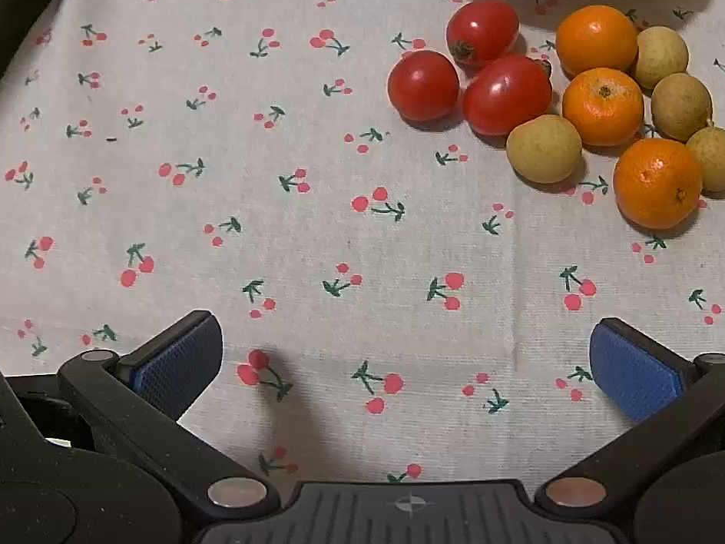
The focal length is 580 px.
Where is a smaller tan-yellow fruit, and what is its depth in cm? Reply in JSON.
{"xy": [541, 147], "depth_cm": 20.6}
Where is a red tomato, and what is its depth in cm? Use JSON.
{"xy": [511, 88], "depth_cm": 21.4}
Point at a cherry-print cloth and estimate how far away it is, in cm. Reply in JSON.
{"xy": [191, 137], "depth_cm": 22.8}
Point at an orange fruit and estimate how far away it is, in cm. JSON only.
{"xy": [657, 179], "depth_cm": 19.1}
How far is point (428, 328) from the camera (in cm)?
18.8
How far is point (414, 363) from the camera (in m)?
0.182
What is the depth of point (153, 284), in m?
0.193
